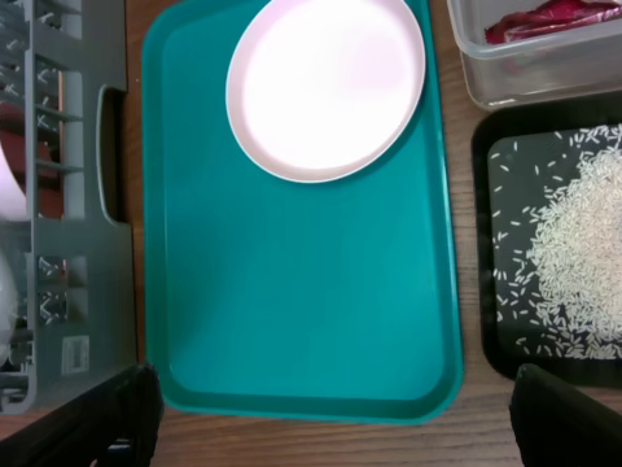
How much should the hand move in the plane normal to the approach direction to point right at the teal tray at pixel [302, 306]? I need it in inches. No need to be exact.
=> Left by 1 inch, down by 6 inches
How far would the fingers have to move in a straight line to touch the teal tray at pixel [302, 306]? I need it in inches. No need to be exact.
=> ~11 inches
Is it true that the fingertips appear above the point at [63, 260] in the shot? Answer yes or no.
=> No
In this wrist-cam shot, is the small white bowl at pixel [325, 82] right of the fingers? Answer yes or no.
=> No
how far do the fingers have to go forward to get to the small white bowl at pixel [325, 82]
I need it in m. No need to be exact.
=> ~0.33 metres
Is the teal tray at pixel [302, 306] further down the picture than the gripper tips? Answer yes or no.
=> No
